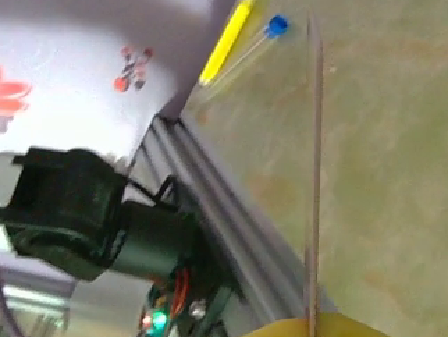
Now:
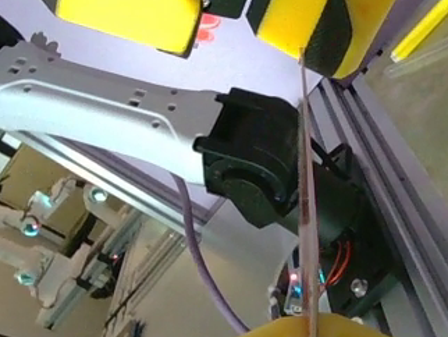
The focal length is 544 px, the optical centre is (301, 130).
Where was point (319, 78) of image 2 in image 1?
[149, 120]
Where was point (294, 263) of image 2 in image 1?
[148, 306]
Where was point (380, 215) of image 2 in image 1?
[209, 234]
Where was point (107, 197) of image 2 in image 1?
out of view
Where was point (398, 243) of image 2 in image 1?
[227, 255]
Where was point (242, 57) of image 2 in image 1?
[64, 118]
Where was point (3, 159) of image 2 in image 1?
out of view
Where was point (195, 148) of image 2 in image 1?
out of view
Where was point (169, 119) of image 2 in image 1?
out of view
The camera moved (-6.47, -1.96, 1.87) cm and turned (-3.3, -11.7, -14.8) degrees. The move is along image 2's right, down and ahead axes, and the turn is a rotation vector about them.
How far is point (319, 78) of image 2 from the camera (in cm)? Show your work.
Match in image 1: (149, 120)
Lens distortion: small
Without the rotation = (149, 120) rotated by (3.3, 11.7, 14.8) degrees = (274, 66)
Shift in x = 274 - 319 = -45 px
Pixels from centre = 274 - 301 = -27 px
Depth = (focal length * move right - pixels from centre * move ahead) / shift = (544 * (-6.47) - (-27) * 1.87) / (-45) = (-3519.68 - (-50.49)) / (-45) = -3469.19 / (-45) = 77.1 cm
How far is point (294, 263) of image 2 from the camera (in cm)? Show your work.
Match in image 1: (148, 306)
Lens distortion: small
Without the rotation = (148, 306) rotated by (3.3, 11.7, 14.8) degrees = (230, 237)
Shift in x = 230 - 294 = -64 px
Pixels from centre = 230 - 301 = -71 px
Depth = (focal length * move right - pixels from centre * move ahead) / shift = (544 * (-6.47) - (-71) * 1.87) / (-64) = (-3519.68 - (-132.77)) / (-64) = -3386.91 / (-64) = 52.9 cm
